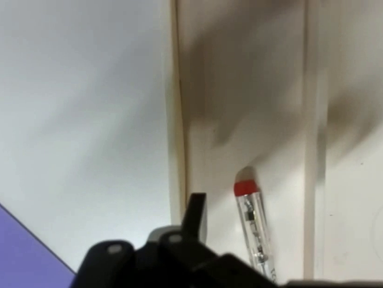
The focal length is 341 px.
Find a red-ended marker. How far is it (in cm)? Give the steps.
Location: (255, 223)
Edges: (242, 228), (267, 223)
Apparent size = √((267 - 242)² + (228 - 223)²) = 25 px
Real size ≈ 1.7 cm
Distance = focal length · real size / apparent size = 341 · 1.7 / 25 = 23.2 cm
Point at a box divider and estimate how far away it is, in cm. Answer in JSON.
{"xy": [311, 139], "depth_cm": 22.5}
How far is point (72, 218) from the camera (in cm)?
21.6
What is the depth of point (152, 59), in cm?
20.7
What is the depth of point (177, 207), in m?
0.218
